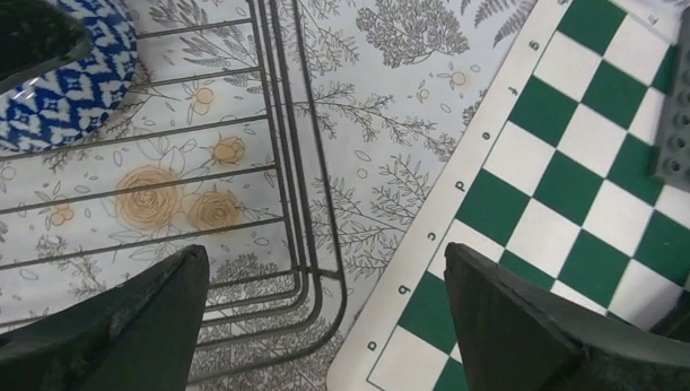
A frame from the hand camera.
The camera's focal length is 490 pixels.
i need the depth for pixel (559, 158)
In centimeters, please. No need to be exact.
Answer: That's 32 cm.
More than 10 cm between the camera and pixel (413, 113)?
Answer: Yes
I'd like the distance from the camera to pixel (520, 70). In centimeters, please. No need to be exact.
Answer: It's 33 cm away.
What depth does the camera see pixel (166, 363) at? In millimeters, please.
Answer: About 111 mm.
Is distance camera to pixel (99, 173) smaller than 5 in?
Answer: No
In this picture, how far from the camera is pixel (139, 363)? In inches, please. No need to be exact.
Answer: About 4 in.
